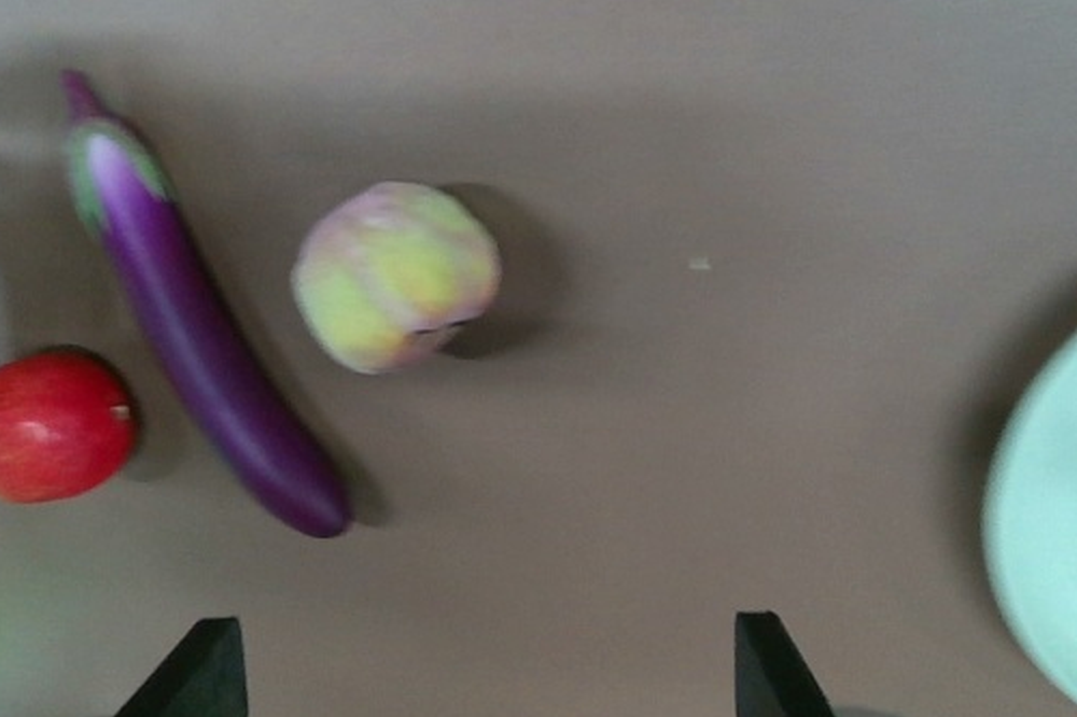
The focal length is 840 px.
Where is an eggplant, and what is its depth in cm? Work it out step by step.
Location: (121, 190)
Edges: (72, 115), (320, 536)
Span in the image = √((320 − 72)² + (536 − 115)²) = 489 px
Physical span ≈ 22.4 cm
Depth = focal length × physical span / span in the image = 840 × 22.4 / 489 = 38.5 cm
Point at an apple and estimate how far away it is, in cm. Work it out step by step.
Location: (46, 427)
Edges: (17, 360), (71, 496)
Span in the image = √((71 − 17)² + (496 − 360)²) = 146 px
Physical span ≈ 7.2 cm
Depth = focal length × physical span / span in the image = 840 × 7.2 / 146 = 41.4 cm
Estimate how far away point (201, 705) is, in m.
0.131
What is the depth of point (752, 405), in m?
0.349
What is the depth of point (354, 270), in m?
0.302
